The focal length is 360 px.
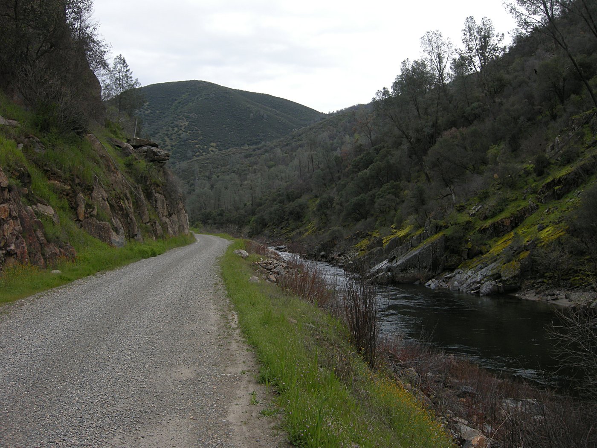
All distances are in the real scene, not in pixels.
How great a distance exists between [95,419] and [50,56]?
71.4 feet

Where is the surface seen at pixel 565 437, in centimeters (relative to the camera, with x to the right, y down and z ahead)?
(402, 322, 539)

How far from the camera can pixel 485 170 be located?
3222 centimetres

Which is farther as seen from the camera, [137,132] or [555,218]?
[137,132]

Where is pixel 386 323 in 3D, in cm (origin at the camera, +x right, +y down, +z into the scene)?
(365, 413, 1484)

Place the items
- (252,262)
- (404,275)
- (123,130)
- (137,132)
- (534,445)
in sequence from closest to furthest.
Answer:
(534,445), (252,262), (404,275), (123,130), (137,132)

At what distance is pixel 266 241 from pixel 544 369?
52.7 metres

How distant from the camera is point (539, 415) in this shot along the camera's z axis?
639 centimetres

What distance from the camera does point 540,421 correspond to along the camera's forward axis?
230 inches

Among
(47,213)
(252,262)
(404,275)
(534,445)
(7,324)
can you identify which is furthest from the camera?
(404,275)

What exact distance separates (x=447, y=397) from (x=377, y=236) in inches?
1323

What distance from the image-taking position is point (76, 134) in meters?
19.7

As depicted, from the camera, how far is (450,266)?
26391 millimetres

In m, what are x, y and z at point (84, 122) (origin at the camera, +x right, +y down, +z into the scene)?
(-12.01, -5.71, 20.08)

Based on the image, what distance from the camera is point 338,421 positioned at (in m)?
4.16

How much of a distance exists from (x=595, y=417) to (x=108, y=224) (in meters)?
18.9

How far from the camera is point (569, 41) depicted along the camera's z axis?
115ft

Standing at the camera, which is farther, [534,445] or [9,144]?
[9,144]

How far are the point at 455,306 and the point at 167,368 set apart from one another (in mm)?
16439

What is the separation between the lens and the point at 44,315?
25.6 feet

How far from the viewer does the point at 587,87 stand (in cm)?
2512

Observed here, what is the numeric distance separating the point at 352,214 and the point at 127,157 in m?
34.3

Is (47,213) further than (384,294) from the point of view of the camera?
No
